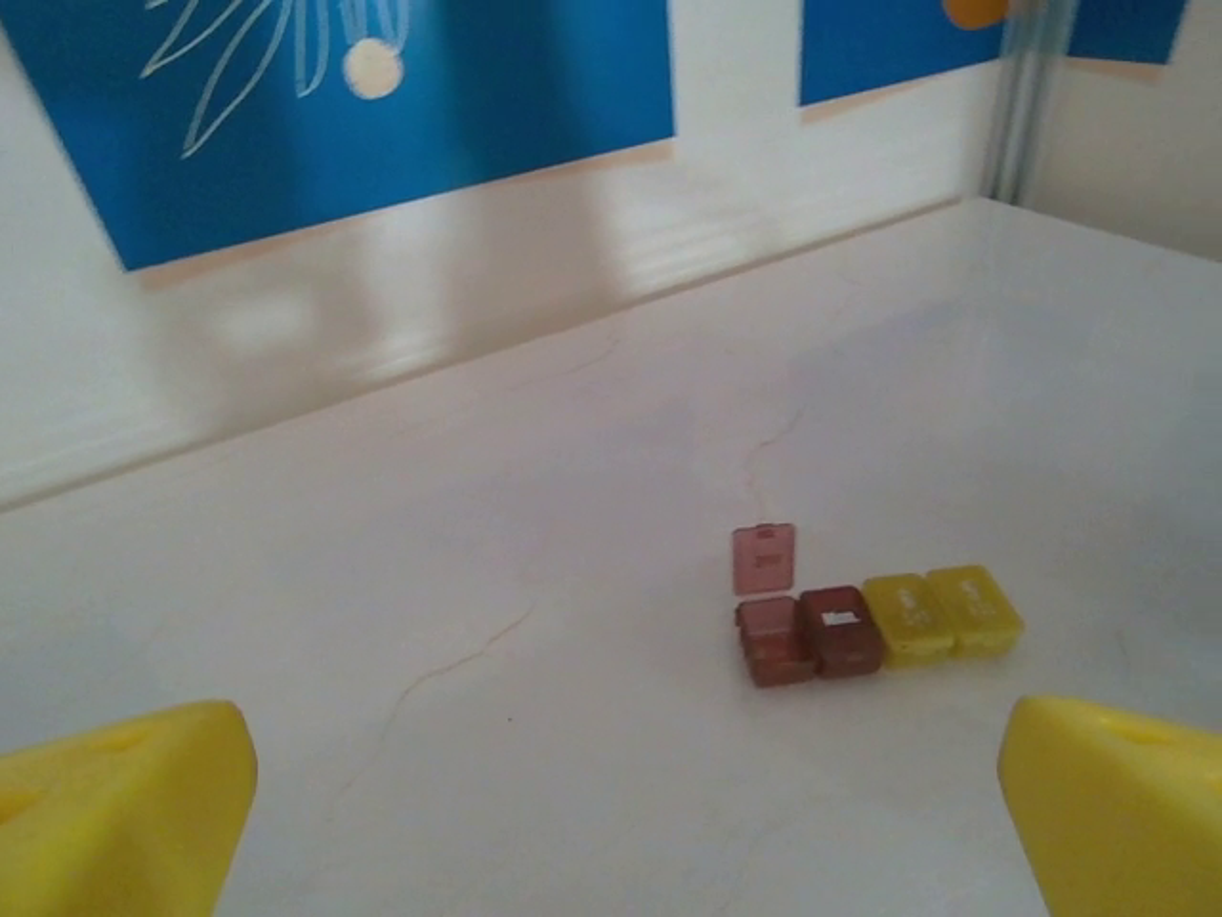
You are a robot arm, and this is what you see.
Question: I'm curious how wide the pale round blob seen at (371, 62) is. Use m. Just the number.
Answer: 0.038

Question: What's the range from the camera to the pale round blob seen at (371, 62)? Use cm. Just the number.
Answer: 49.1

